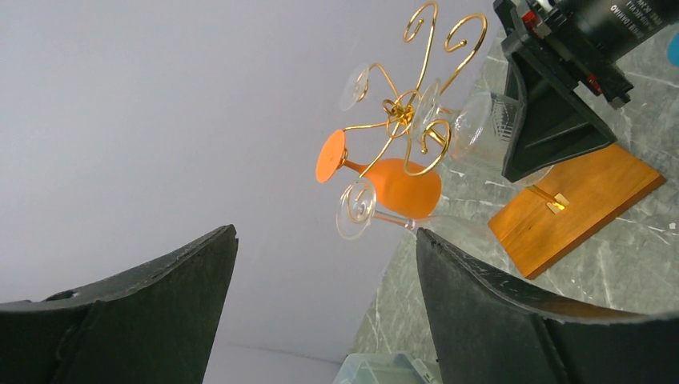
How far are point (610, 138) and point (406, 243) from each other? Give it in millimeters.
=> Close to 587 millimeters.
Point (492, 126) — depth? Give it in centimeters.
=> Close to 27.9 centimeters.
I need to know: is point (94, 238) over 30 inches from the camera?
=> No
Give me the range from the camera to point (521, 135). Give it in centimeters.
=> It's 25.8 centimeters away.
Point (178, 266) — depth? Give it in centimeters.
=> Looks like 9.7 centimeters.
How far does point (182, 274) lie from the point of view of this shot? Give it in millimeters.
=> Around 98 millimeters.
